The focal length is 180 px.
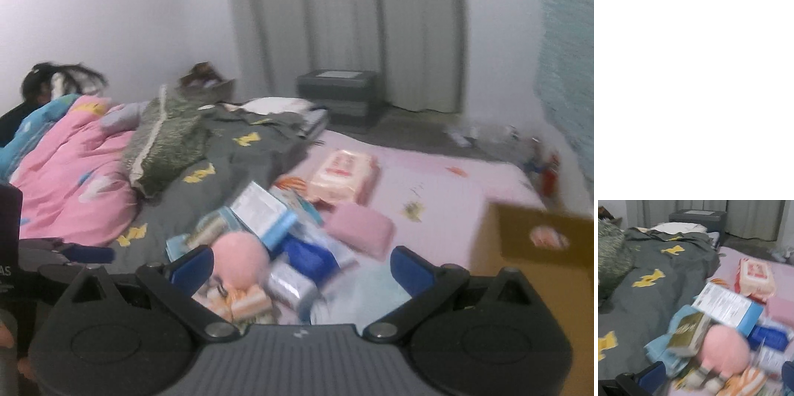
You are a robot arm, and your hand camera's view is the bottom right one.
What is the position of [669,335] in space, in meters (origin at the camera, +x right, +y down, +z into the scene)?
(-0.047, 0.065, 0.315)

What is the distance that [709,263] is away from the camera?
547 mm

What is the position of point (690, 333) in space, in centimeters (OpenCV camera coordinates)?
(-0.8, 5.3, 26.8)

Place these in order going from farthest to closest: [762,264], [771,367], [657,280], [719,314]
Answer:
1. [762,264]
2. [657,280]
3. [719,314]
4. [771,367]

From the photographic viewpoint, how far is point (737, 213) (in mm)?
2247

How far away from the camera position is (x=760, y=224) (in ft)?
7.361

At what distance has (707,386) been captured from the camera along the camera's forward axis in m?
0.263

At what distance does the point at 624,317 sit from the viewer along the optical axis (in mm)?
354

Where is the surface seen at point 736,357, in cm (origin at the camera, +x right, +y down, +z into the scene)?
(6.2, 9.2, 26.4)

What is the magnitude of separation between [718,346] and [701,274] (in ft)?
0.917

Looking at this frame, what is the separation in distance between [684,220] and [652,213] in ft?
3.449

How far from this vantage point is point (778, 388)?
10.62 inches

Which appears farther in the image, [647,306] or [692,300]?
[692,300]

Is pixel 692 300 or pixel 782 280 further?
pixel 782 280

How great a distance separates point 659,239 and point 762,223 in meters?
1.968

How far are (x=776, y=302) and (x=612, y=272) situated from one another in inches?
17.39

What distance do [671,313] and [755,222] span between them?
7.610 feet

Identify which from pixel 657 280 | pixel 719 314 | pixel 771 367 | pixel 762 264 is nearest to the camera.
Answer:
pixel 771 367

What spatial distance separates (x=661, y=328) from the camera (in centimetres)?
34.6

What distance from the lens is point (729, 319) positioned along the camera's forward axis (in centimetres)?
32.6

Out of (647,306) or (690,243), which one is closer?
(647,306)

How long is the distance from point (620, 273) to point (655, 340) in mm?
289

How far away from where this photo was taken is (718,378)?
0.261m
